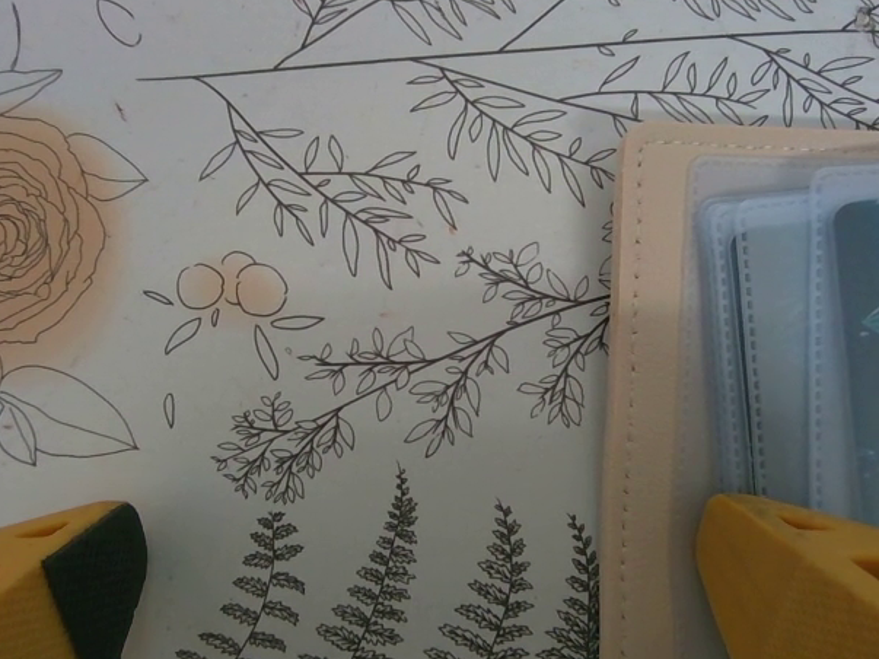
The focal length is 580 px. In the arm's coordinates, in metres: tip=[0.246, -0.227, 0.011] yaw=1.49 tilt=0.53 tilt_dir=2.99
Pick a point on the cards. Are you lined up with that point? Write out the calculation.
Cards: pixel (792, 343)
Going straight down, the gripper lands at: (417, 519)
Offset right in the picture ≈ 0.064 m
Offset up in the picture ≈ 0.029 m
Picture right, in the arm's axes = (cos(yaw), sin(yaw)) = (cos(1.49), sin(1.49)) = (0.081, 0.997)
Picture up, in the arm's axes = (-sin(yaw), cos(yaw)) = (-0.997, 0.081)
Move = offset right × picture right + offset up × picture up = 0.064 × (0.081, 0.997) + 0.029 × (-0.997, 0.081) = (-0.024, 0.066) m
Goal = tip + move = (0.246, -0.227) + (-0.024, 0.066) = (0.222, -0.161) m
Length of the move = √((-0.024)² + 0.066²) = 0.070 m
Lined up (within 0.02 m)? 0.070 ≥ 0.02, so no
